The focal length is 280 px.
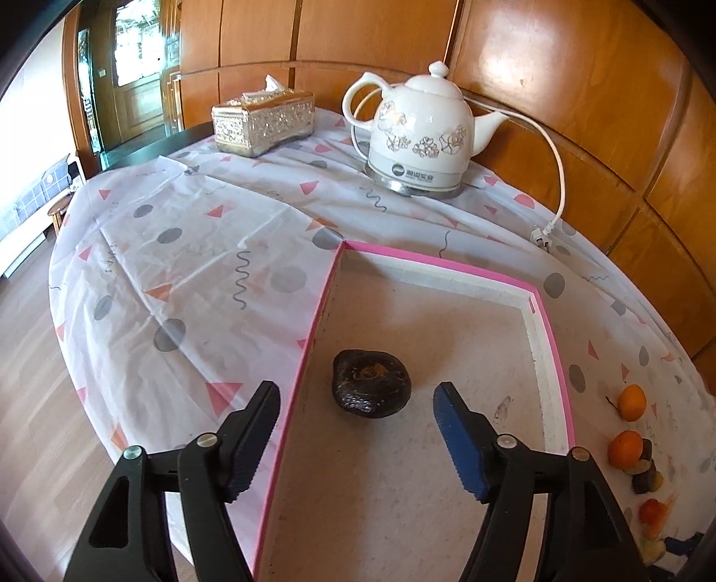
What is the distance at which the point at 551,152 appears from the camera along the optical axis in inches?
11.83

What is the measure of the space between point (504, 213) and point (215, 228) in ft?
1.316

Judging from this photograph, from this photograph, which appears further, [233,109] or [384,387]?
[233,109]

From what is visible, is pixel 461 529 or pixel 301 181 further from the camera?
pixel 301 181

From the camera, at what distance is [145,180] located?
13.08 inches

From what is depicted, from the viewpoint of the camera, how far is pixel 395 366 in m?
0.157

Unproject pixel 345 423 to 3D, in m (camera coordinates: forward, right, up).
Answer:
(0.157, -0.006, -0.067)

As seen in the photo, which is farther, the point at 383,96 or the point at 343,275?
the point at 383,96

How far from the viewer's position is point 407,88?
0.880 feet

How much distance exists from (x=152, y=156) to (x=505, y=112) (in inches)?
27.09

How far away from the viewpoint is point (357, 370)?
0.499ft

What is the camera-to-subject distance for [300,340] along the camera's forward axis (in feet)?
0.635

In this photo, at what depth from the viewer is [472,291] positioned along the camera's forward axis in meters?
0.232

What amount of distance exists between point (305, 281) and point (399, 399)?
131mm

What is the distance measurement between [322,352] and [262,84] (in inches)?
29.90

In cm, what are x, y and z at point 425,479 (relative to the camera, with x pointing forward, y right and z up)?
(14.0, 4.2, -10.0)

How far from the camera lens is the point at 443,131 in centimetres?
27.5

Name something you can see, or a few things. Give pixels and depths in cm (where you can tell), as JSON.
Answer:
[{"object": "patterned cloth", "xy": [188, 268], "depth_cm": 22.2}, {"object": "pink-edged shallow box", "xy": [451, 267], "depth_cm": 22.4}, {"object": "white kettle", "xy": [423, 132], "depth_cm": 28.0}, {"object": "oranges", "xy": [632, 403]}, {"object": "dark wrinkled fruit", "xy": [371, 383], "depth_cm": 14.6}, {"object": "silver tissue box", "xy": [263, 120], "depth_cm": 35.5}]
